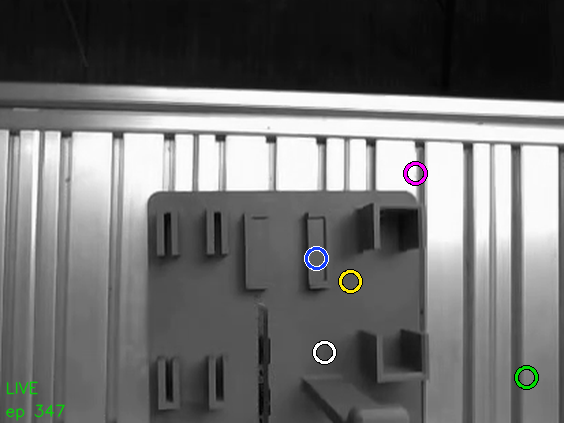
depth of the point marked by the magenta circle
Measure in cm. About 44.2 centimeters
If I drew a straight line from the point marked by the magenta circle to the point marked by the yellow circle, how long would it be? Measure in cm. About 10.2 centimeters
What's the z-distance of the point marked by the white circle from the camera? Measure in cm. About 40.8 centimeters
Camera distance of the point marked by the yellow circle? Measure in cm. About 41.7 centimeters
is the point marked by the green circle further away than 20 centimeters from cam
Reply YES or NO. YES
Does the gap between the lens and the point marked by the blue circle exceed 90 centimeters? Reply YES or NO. NO
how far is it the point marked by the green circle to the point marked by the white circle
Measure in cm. About 16.5 centimeters
